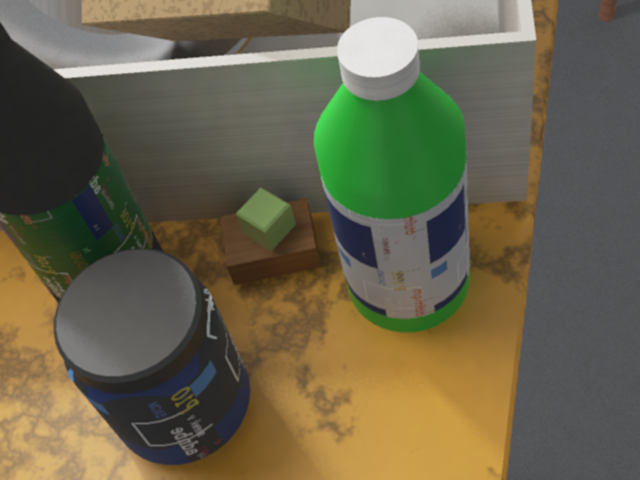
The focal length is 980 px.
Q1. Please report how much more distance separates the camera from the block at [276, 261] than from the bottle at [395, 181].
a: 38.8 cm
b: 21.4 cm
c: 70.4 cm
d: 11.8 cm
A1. d

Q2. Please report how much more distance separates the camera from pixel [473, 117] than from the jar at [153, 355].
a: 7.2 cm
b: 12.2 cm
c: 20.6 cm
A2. a

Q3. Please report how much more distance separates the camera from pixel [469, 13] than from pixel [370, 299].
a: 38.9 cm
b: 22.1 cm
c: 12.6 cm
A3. c

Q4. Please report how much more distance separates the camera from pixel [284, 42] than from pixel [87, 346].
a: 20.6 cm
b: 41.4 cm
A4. a

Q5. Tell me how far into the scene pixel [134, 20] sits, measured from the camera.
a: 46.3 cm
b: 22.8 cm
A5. a

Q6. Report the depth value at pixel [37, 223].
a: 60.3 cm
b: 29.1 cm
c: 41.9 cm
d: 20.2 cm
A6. c

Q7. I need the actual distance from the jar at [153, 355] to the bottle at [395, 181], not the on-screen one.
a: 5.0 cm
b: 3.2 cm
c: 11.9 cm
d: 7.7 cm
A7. c

